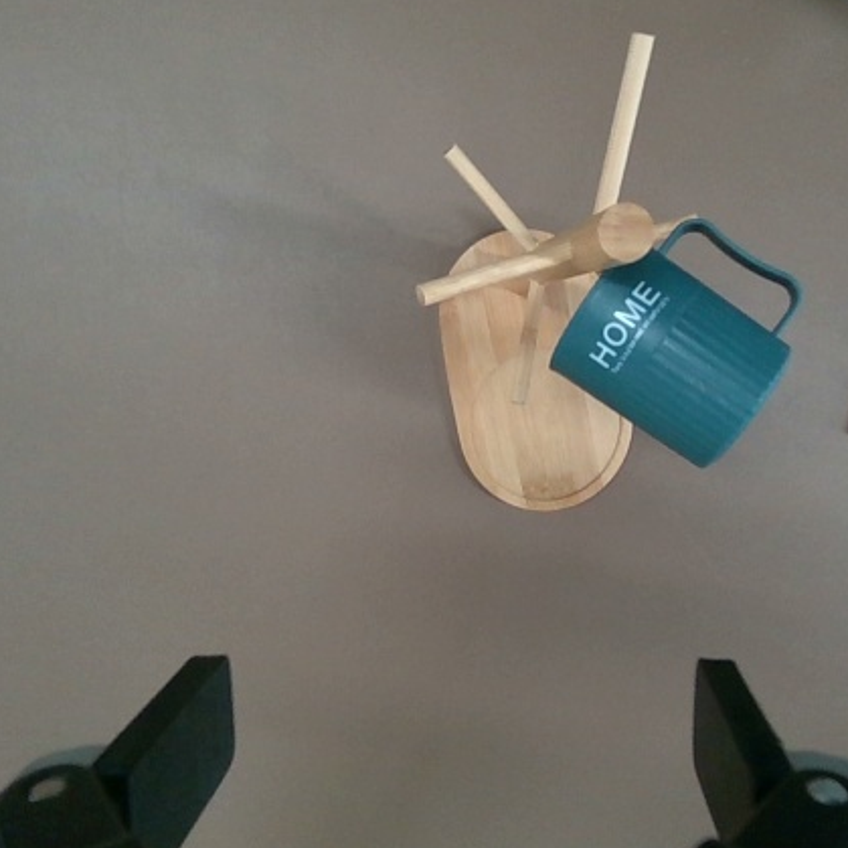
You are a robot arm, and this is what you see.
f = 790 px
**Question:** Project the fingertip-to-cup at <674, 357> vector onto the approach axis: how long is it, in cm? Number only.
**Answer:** 21.1

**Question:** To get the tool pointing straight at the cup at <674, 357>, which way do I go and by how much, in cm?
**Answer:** right by 8.6, up by 6.8

